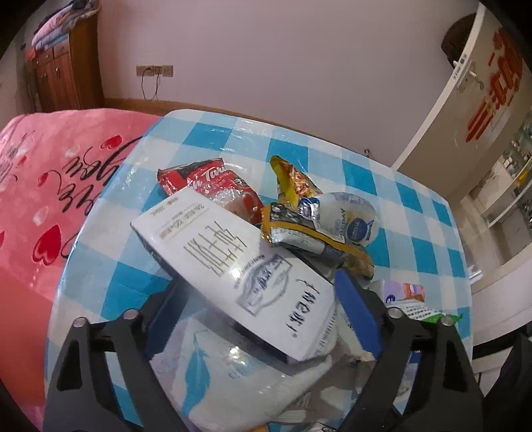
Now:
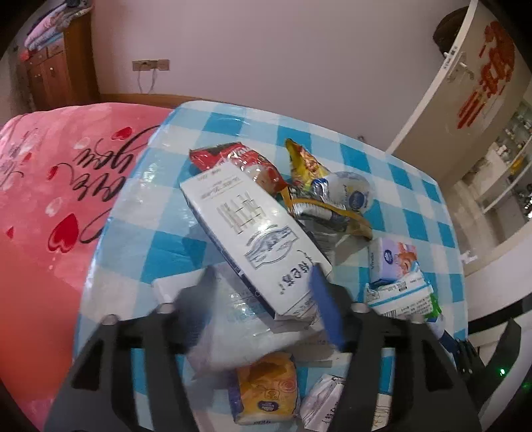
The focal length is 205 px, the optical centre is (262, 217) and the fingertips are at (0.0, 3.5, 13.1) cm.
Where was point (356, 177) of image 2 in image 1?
[359, 201]
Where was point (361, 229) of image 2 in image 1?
[362, 267]
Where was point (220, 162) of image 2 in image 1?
[188, 186]
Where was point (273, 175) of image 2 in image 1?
[251, 204]
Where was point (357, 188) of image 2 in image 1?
[359, 214]
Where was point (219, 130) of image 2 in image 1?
[201, 144]
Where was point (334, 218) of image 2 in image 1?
[328, 252]
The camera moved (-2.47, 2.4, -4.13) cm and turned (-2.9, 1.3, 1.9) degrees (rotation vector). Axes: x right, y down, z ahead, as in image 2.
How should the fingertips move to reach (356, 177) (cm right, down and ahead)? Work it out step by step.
Match in image 1: (359, 201)
Lens distortion: too large to triangulate
Depth by eye ≈ 22.2 cm
Right of the camera ≈ 11.1 cm
Down from the camera ≈ -4.7 cm
From the fingertips = (right, down, depth) - fingertips = (11.1, -4.7, 22.2) - (0.0, 3.5, 13.1) = (11.1, -8.2, 9.1) cm
Would closing now pinch that exact spot? no
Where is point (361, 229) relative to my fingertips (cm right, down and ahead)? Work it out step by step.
Match in image 1: (362, 267)
Lens distortion: too large to triangulate
Depth by eye ≈ 21.0 cm
Right of the camera ≈ 11.1 cm
Down from the camera ≈ 1.3 cm
From the fingertips = (right, down, depth) - fingertips = (11.1, 1.3, 21.0) - (0.0, 3.5, 13.1) = (11.1, -2.2, 7.9) cm
Would closing now pinch that exact spot? no
